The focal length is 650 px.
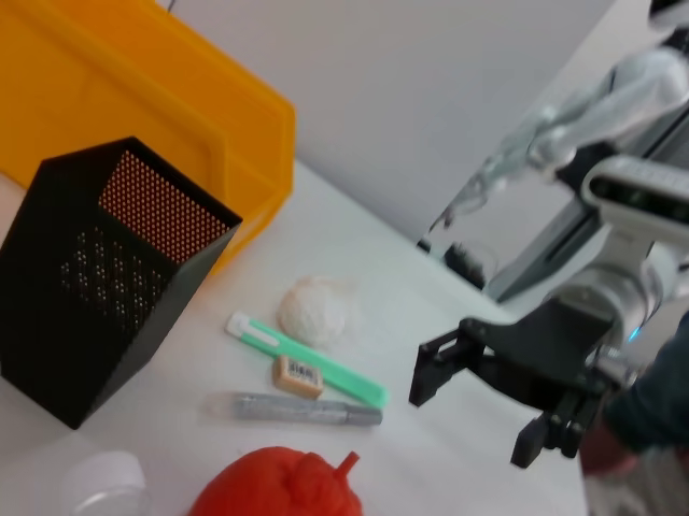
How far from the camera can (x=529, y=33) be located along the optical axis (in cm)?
69.5

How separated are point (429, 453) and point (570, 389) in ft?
0.498

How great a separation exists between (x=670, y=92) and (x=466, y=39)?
121.3cm

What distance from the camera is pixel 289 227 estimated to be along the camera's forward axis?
2.028ft

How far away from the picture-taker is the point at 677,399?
135.4 centimetres

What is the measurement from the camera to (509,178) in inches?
74.41

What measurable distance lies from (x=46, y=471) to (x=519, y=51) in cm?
61.1

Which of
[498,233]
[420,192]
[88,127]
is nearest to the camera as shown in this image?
[88,127]

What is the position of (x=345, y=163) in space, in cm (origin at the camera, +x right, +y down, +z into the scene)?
(0.9, -11.7, 78.8)

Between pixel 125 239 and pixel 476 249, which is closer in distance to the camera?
pixel 125 239

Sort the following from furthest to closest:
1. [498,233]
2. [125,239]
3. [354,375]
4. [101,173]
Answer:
[498,233] > [354,375] > [101,173] > [125,239]

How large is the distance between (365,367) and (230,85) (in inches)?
9.31

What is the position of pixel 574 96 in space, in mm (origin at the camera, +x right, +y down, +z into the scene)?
(721, -503, 2015)

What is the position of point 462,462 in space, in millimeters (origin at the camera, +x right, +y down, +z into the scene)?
(92, 149, 484)

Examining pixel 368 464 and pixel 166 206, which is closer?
pixel 166 206

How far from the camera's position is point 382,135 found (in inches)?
30.20

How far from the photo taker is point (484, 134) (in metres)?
0.749

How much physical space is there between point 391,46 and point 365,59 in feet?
0.104

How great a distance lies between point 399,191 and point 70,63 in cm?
47.3

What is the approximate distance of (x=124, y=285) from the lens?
28.4 cm

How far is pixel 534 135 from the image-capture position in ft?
6.130

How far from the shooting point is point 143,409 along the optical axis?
351 mm

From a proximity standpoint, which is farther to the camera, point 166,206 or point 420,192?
point 420,192
